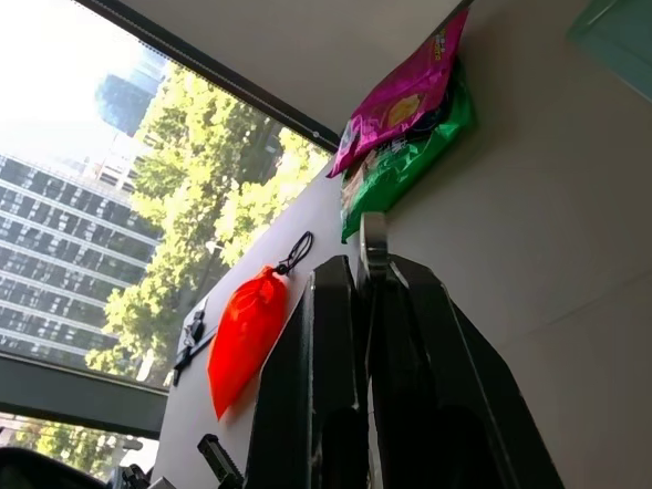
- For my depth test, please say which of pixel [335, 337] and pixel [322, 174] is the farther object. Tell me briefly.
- Between pixel [335, 337] and pixel [322, 174], the greater distance from the camera belongs to pixel [322, 174].
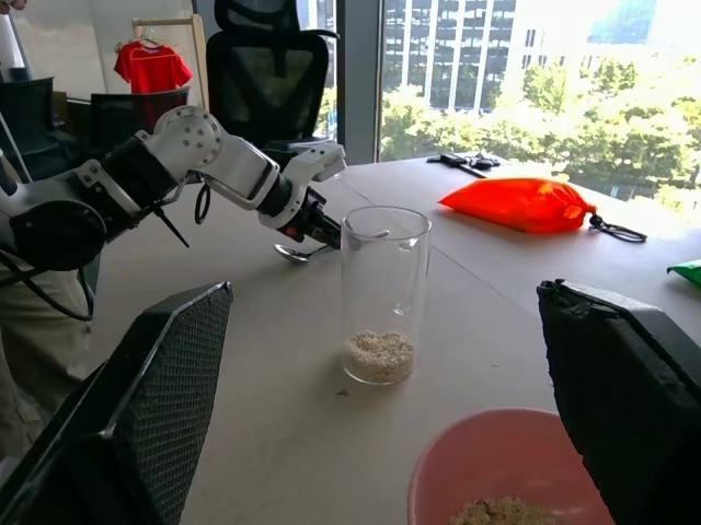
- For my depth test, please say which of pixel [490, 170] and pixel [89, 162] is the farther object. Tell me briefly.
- Between pixel [490, 170] and pixel [89, 162], the greater distance from the camera belongs to pixel [490, 170].
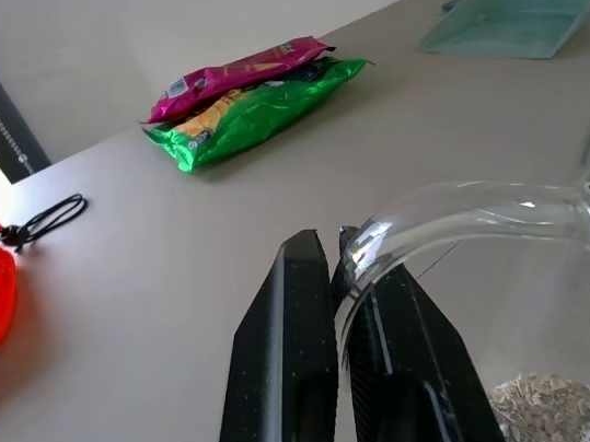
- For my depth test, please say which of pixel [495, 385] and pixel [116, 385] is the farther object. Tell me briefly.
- Between pixel [495, 385] and pixel [116, 385], the greater distance from the camera belongs to pixel [116, 385].
